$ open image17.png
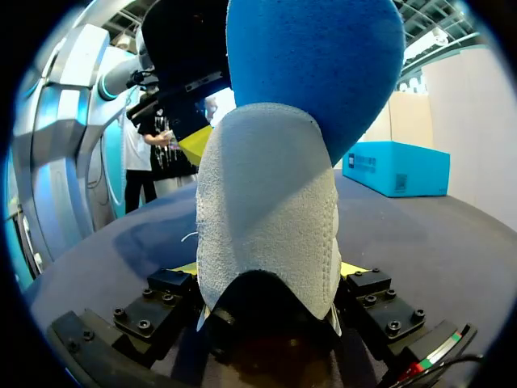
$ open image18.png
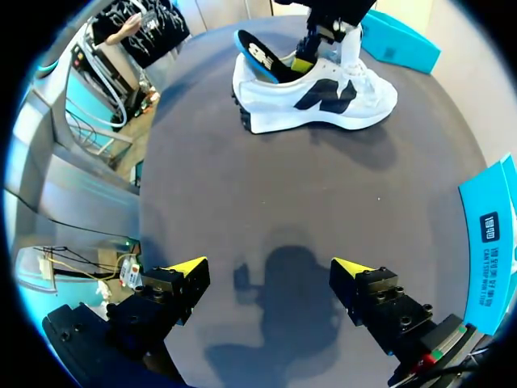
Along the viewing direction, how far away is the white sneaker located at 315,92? 7.4 inches
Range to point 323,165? 9.2 inches
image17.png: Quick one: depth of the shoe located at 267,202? 2.4 inches
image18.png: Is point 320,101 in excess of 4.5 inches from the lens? Yes
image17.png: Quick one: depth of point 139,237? 8.1 inches
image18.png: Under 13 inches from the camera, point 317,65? Yes
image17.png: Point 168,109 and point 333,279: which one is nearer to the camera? Point 333,279
